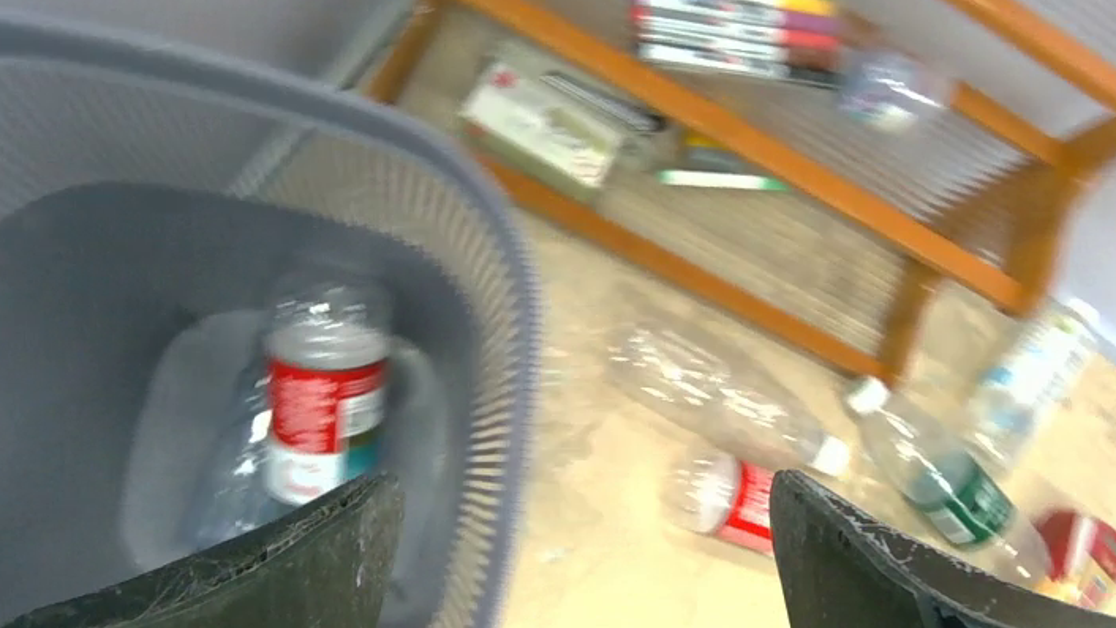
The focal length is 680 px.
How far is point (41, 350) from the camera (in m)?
0.34
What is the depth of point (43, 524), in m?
0.36
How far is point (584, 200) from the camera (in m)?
0.54
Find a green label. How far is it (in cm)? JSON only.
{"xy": [974, 514], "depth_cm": 55.9}
